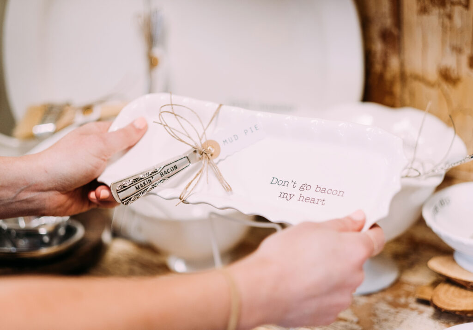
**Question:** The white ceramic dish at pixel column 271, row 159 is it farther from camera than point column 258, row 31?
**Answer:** no

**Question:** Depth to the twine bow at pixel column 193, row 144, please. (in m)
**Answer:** About 0.530 m from the camera.

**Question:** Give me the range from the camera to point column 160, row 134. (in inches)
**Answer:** Estimated at 21.7 in.

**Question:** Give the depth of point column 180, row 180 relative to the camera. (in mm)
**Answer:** Point column 180, row 180 sits about 514 mm away.

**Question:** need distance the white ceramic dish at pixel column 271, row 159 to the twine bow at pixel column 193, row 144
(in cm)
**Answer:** About 8.3 cm.

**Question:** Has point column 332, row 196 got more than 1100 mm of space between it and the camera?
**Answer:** no

